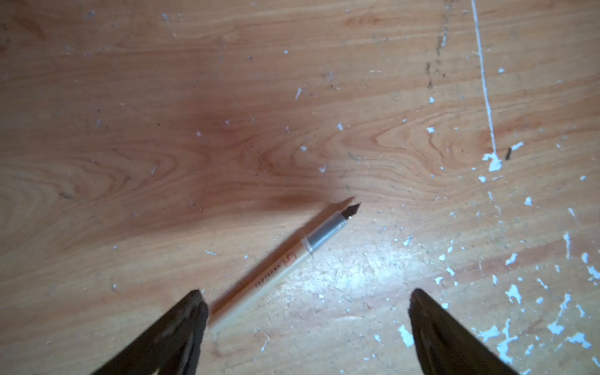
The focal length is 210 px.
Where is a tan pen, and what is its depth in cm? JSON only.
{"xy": [222, 317], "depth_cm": 13.8}
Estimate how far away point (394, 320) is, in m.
0.160
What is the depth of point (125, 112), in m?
0.117
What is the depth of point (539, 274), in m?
0.174
